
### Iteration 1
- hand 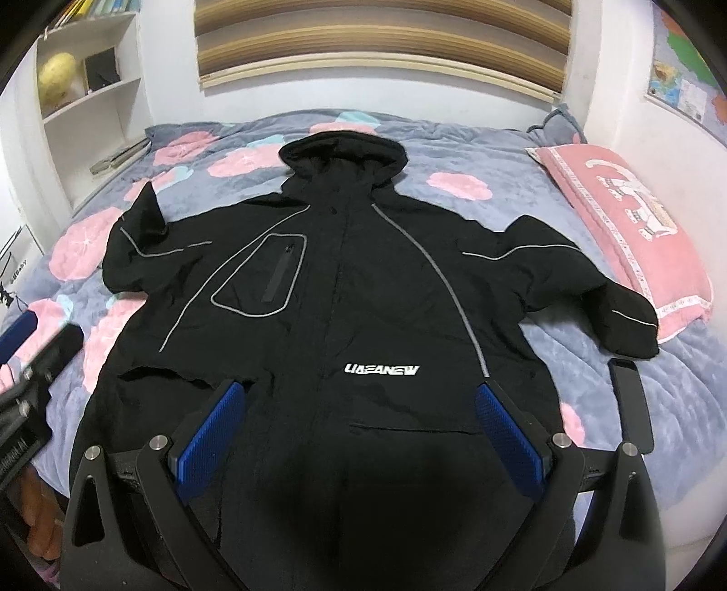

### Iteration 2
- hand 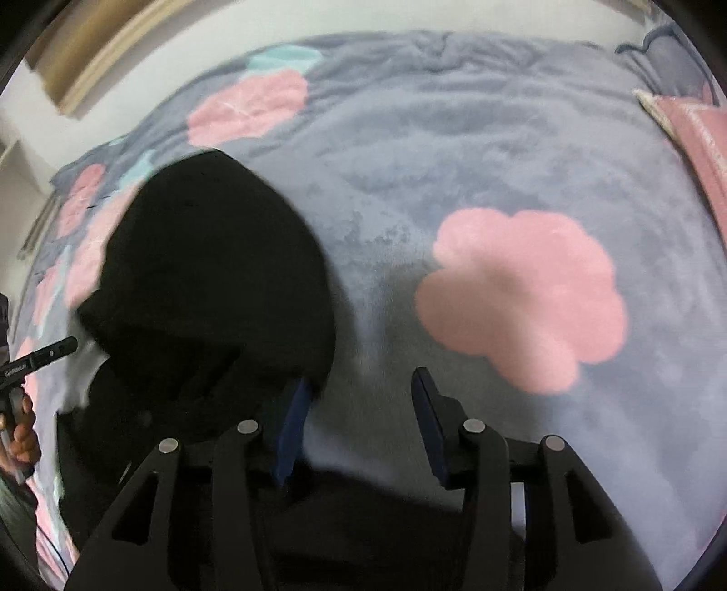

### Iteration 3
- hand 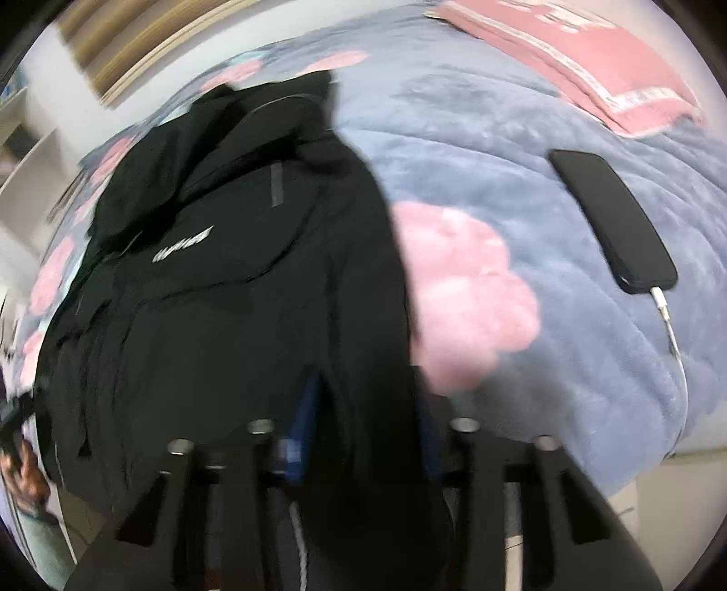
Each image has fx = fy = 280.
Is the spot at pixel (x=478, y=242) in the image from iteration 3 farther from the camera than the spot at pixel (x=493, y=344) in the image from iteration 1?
no
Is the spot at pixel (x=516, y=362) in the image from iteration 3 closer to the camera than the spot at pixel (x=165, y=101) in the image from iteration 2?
yes
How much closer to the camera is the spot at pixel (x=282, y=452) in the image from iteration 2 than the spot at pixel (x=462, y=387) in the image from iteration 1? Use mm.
190
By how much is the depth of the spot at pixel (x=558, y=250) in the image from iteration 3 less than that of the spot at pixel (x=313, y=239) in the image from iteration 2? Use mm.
53
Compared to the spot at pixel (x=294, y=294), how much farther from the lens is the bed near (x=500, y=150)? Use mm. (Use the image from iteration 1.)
391
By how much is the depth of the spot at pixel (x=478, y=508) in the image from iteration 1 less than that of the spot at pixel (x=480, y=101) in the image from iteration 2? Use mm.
47
